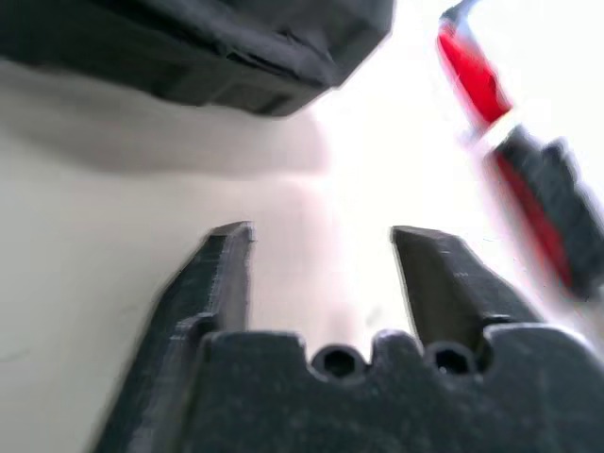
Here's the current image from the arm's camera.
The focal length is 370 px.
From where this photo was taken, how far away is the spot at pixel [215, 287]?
Roughly 0.069 meters
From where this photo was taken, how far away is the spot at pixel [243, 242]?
Roughly 0.100 meters
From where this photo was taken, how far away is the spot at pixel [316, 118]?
Roughly 0.199 meters
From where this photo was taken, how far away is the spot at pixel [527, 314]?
Roughly 0.065 meters
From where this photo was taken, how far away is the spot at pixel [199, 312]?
Roughly 0.064 meters
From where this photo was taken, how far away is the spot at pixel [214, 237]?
Roughly 0.092 meters
